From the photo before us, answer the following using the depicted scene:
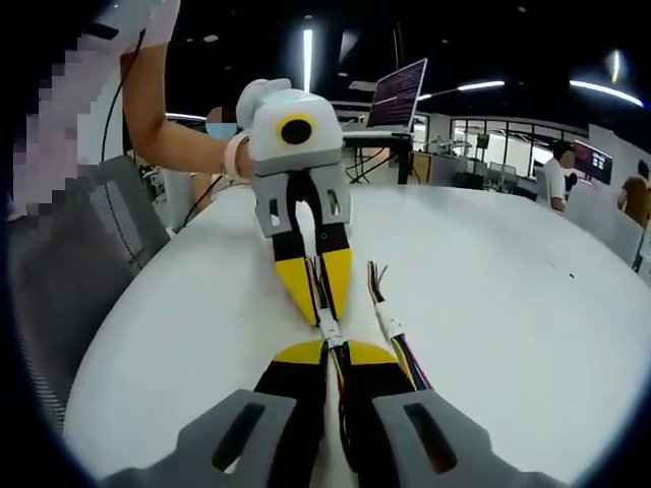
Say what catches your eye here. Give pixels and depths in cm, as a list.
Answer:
- small white socket housing (330, 329): 13.5 cm

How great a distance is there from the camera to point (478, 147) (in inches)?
137.63

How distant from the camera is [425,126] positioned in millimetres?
5206

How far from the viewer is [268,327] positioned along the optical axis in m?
0.14

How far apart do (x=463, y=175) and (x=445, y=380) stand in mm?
5372

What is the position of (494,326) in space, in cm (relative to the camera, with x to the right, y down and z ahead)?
(13.1, 6.4, 12.9)

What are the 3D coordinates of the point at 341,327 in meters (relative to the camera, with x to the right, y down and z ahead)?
(0.006, 0.056, 0.144)

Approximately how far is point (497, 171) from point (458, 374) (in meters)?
5.92

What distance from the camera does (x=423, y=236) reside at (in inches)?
11.01

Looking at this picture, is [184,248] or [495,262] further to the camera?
[184,248]

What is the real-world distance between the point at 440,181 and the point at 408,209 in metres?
5.02

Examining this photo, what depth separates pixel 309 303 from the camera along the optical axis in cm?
13.8

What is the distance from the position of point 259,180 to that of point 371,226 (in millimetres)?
182

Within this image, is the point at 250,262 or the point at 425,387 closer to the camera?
the point at 425,387

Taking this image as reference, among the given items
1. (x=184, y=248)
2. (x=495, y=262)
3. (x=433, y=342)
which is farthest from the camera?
(x=184, y=248)

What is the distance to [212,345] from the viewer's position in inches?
4.84

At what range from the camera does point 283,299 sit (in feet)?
0.56

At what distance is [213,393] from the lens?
0.296 ft
